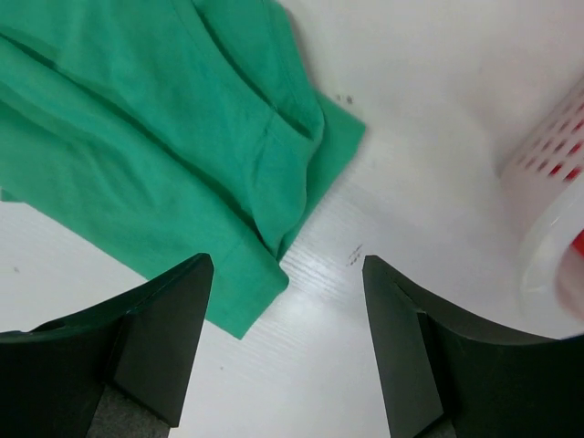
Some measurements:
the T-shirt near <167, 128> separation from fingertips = 10 centimetres.
